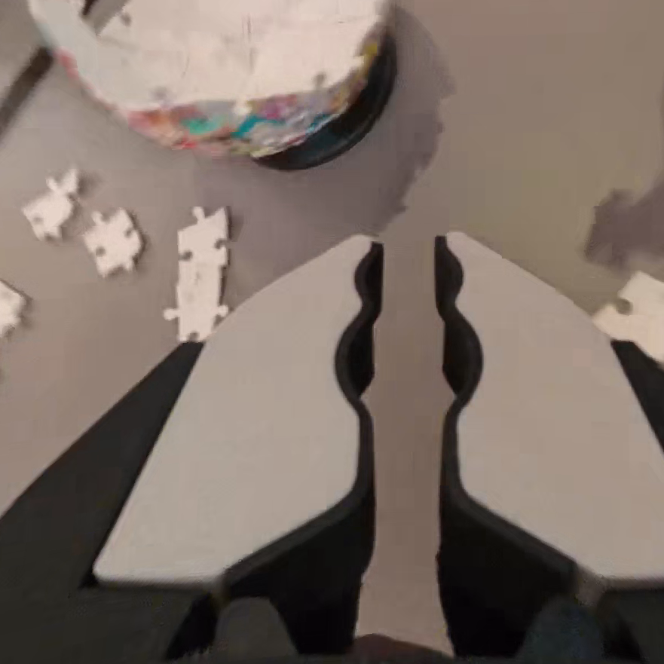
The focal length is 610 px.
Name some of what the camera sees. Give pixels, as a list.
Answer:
- black stand (358, 123)

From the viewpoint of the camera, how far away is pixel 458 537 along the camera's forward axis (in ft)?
0.239

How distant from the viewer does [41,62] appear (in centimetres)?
38.5

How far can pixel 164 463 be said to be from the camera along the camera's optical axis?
0.080 metres

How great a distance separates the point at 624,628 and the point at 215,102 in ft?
0.627

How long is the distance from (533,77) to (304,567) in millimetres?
231

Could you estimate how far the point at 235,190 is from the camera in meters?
0.298

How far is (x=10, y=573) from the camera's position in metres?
0.070

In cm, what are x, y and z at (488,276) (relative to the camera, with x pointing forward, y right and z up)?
(10.6, 2.9, 1.1)

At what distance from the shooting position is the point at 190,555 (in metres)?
0.069

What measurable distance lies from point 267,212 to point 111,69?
3.41 inches

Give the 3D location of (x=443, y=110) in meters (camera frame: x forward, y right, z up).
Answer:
(0.255, 0.050, 0.098)

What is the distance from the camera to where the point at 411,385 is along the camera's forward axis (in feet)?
0.785

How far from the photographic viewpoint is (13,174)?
0.373m
